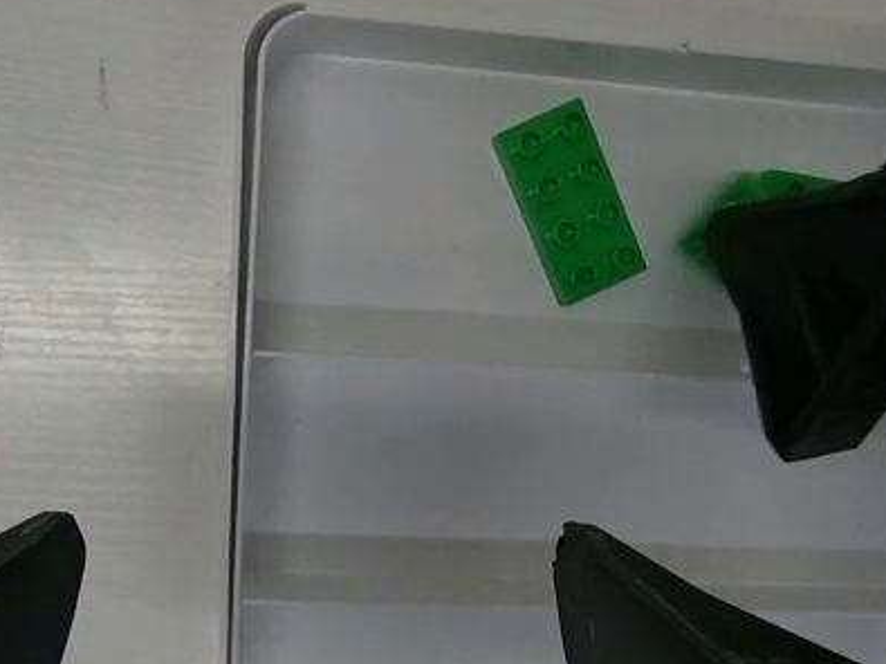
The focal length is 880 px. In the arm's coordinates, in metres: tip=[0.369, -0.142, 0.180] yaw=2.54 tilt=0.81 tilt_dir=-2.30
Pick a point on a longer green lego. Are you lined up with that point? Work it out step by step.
Longer green lego: at (552, 158)
Where the gripper would land if lowered straight down: (268, 449)
Offset right in the image ≈ 0.095 m
Offset up in the image ≈ 0.100 m
Image right, in the arm's axes = (cos(yaw), sin(yaw)) = (cos(2.54), sin(2.54)) = (-0.824, 0.566)
Image up, in the arm's axes = (-sin(yaw), cos(yaw)) = (-0.566, -0.824)
Move = offset right * image right + offset up * image up = 0.095 * (-0.824, 0.566) + 0.100 * (-0.566, -0.824) = (-0.135, -0.029) m
New position = tip + move = (0.369, -0.142) + (-0.135, -0.029) = (0.234, -0.171) m
Length of the move = sqrt((-0.135)^2 + (-0.029)^2) = 0.138 m
Lined up (within 0.02 m)? 0.138 >= 0.02, so no
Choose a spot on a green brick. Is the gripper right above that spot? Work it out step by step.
Green brick: at (741, 185)
Where the gripper would land if lowered straight down: (268, 449)
Offset right in the image ≈ 0.168 m
Offset up in the image ≈ 0.096 m
Image right, in the arm's axes = (cos(yaw), sin(yaw)) = (cos(2.54), sin(2.54)) = (-0.824, 0.566)
Image up, in the arm's axes = (-sin(yaw), cos(yaw)) = (-0.566, -0.824)
Move = offset right * image right + offset up * image up = 0.168 * (-0.824, 0.566) + 0.096 * (-0.566, -0.824) = (-0.193, 0.016) m
New position = tip + move = (0.369, -0.142) + (-0.193, 0.016) = (0.176, -0.126) m
Length of the move = sqrt((-0.193)^2 + 0.016^2) = 0.194 m
Lined up (within 0.02 m)? 0.194 >= 0.02, so no
